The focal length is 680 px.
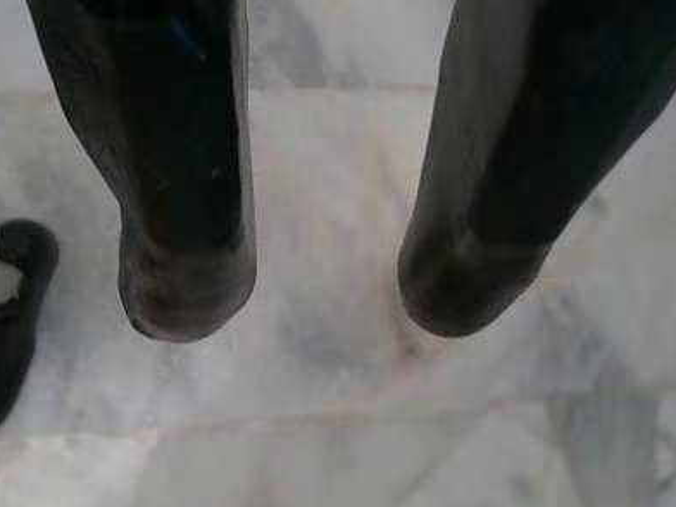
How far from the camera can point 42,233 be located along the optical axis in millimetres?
553

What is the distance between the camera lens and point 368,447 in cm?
61.8

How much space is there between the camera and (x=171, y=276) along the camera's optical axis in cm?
7.9

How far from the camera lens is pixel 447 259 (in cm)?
8.7

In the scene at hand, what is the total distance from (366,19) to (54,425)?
0.48m

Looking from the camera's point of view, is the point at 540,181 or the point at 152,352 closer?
the point at 540,181

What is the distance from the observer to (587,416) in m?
0.68

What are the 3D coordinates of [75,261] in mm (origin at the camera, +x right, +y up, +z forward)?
(-232, -7, 583)

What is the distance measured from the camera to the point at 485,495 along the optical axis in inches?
25.07

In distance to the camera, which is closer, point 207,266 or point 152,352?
point 207,266

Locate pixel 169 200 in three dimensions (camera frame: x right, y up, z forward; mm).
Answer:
(-16, 5, 65)

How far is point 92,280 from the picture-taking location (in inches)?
22.98

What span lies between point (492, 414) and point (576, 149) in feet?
2.04

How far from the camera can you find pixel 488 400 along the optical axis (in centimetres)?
65.4

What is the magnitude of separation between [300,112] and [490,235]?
0.60 m

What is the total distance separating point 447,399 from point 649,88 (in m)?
0.61

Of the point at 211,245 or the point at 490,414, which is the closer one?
the point at 211,245
